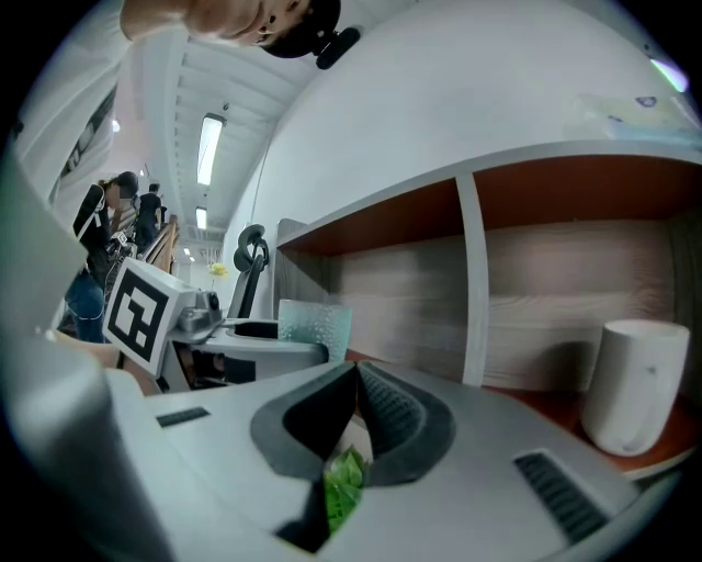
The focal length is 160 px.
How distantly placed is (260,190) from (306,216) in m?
0.872

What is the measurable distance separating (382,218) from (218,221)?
4.589m

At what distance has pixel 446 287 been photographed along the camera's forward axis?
21.4 cm

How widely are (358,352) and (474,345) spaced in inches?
10.07

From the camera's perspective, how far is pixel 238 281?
77.3 centimetres

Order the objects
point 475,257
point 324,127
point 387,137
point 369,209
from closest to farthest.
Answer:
point 475,257 → point 369,209 → point 387,137 → point 324,127

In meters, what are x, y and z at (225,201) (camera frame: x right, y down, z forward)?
(-2.399, -1.449, 2.449)

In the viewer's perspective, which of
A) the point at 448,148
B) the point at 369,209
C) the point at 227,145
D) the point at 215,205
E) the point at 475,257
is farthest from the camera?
the point at 215,205

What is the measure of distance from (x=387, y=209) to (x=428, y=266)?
4.89 inches

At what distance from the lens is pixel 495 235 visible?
6.78 inches

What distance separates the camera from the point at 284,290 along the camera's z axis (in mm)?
296

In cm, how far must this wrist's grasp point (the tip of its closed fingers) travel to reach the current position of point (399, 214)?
14.0

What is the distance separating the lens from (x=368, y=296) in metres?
0.306

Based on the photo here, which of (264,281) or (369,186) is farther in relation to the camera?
(264,281)

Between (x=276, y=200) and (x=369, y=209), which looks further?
(x=276, y=200)

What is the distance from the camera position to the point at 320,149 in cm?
49.2

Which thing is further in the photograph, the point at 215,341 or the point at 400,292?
the point at 400,292

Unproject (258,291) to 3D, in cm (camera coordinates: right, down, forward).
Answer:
(-49.3, 6.0, 77.6)

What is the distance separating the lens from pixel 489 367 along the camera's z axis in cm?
16.6

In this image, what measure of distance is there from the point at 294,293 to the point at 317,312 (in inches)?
7.29

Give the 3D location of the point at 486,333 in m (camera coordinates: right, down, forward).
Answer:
(0.076, 0.031, 0.079)

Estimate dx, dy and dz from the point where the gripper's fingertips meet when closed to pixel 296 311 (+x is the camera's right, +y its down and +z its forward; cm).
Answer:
(-4.6, -2.4, 3.8)

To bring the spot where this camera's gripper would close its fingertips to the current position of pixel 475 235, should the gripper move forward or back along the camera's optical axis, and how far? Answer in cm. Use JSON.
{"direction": "back", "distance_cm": 2.1}

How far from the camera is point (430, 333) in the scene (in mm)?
224

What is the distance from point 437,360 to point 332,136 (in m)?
0.667

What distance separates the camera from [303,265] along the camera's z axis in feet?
1.068

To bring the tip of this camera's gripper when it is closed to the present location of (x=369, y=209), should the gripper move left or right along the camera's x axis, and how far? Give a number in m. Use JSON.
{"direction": "right", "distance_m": 0.020}
